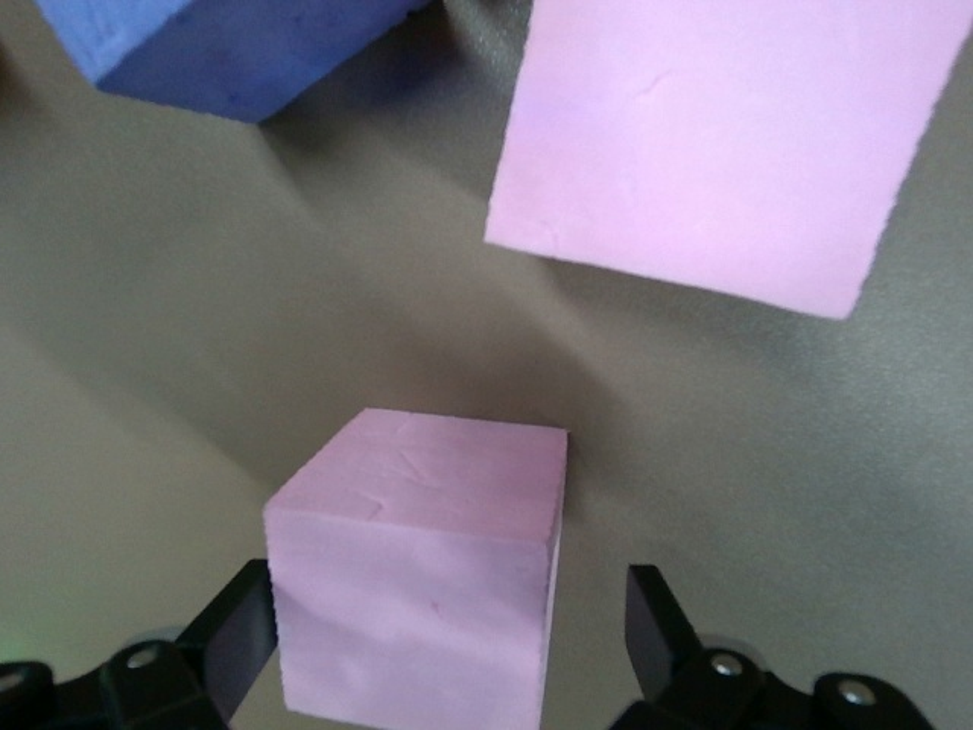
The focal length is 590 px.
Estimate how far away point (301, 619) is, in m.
0.136
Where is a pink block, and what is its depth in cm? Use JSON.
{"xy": [414, 536], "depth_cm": 12.5}
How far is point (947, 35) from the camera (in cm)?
8.5
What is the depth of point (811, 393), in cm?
16.0
